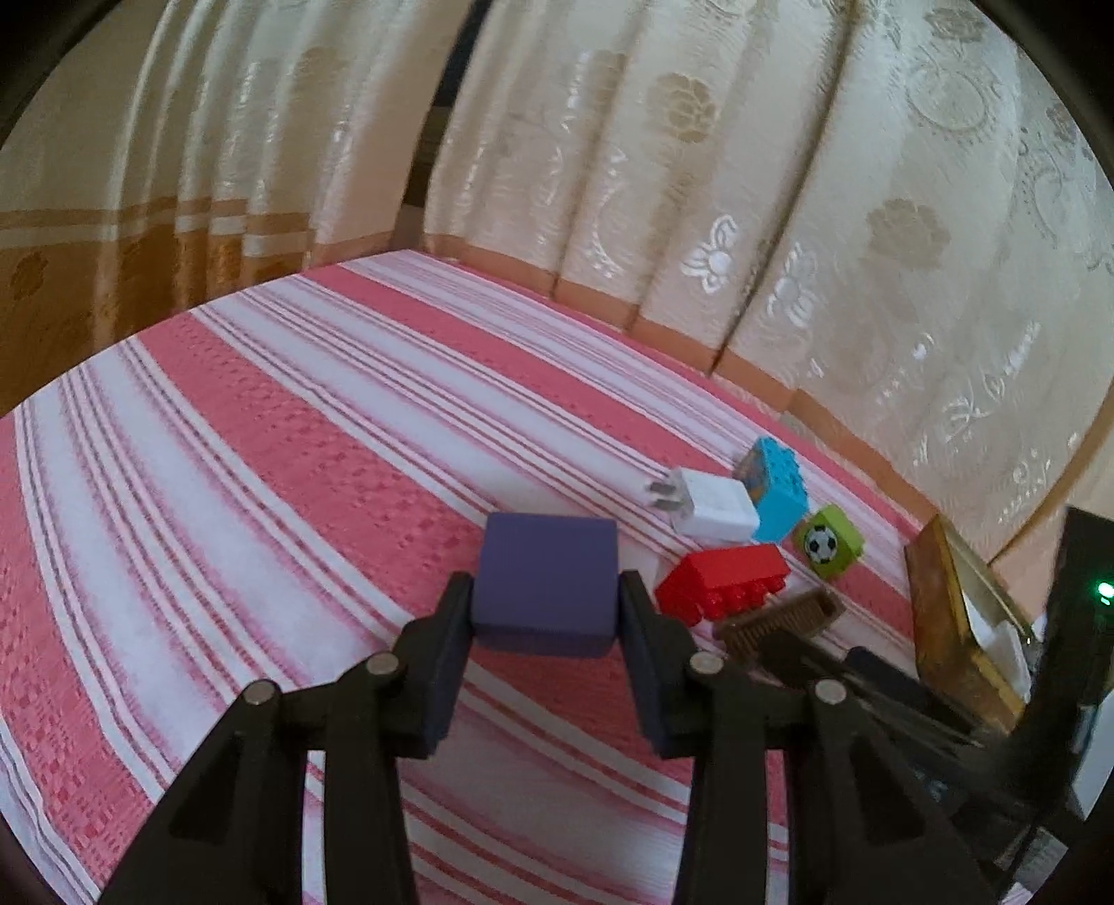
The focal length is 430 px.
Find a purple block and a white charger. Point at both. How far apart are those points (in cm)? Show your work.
Purple block: pixel (547, 579), depth ≈ 11.1 cm
White charger: pixel (709, 507), depth ≈ 21.0 cm
Gap across the image ≈ 8.6 cm
Depth gap = 21.0 − 11.1 = 9.9 cm
Distance = √(gap across the image² + depth gap²) = √(8.6² + 9.9²) = 13.1 cm
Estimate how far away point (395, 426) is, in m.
0.21
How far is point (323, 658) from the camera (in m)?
0.12
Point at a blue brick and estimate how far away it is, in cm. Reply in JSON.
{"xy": [767, 469], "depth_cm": 23.4}
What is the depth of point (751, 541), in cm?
24.0
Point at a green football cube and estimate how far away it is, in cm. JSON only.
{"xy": [829, 541], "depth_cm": 23.2}
